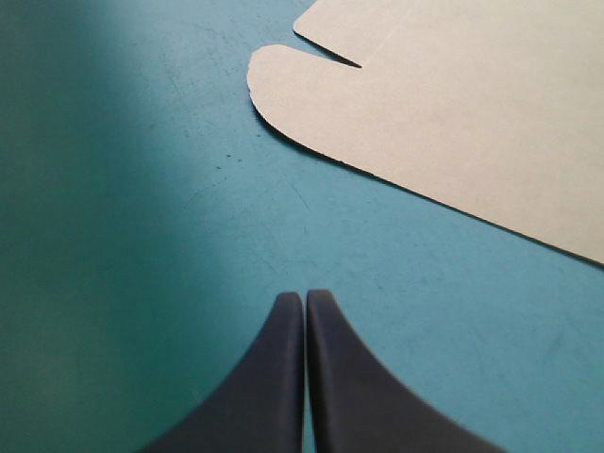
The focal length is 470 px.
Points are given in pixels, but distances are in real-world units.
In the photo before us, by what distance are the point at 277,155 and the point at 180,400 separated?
0.172 meters

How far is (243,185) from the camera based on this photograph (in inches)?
12.57

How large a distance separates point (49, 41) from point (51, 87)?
0.245 ft

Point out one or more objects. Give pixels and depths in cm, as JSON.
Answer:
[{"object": "box", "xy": [472, 114], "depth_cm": 34.1}]

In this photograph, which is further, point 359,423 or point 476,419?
point 476,419

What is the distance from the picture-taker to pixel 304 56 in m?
0.395

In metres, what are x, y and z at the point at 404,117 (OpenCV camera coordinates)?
(0.078, -0.063, 0.343)

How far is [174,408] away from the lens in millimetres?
233

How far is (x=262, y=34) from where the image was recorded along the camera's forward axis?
42.9 cm

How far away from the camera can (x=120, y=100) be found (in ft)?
1.252

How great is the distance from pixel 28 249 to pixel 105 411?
0.123m

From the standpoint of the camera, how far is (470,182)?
0.304 meters

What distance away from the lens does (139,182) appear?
327 millimetres

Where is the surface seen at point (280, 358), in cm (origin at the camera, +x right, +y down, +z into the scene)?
(-0.3, 2.8, 8.5)

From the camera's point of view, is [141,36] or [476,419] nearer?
[476,419]

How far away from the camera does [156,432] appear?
226 millimetres

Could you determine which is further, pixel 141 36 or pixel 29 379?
pixel 141 36

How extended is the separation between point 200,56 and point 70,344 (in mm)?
263
